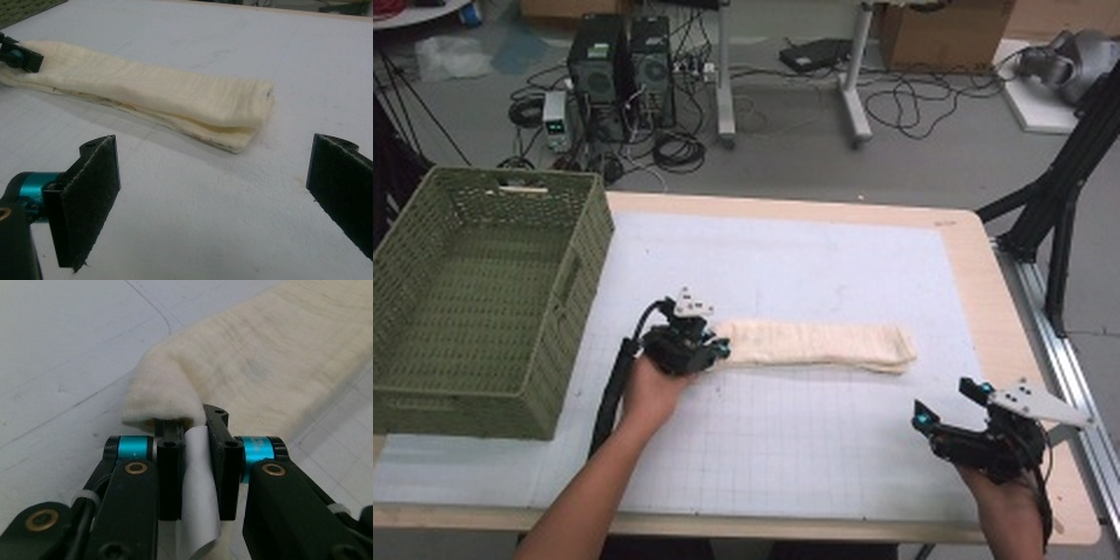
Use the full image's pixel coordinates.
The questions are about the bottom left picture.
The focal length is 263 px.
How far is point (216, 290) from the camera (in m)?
0.179
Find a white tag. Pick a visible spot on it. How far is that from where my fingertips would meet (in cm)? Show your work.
Where the fingertips would meet: pixel (185, 432), depth ≈ 11.4 cm
White tag: pixel (199, 488), depth ≈ 8.1 cm
Forward = object depth − fingertip depth = 8.1 − 11.4 = -3.3 cm
Right of the fingertips ≈ 0.2 cm
Down from the fingertips ≈ 1.5 cm
Straight-line distance = √(forward² + right² + down²) = √((-3.3)² + 0.2² + 1.5²) = 3.6 cm
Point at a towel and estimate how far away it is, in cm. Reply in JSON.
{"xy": [270, 368], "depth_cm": 14.8}
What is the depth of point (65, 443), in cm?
11.5
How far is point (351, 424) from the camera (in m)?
0.136
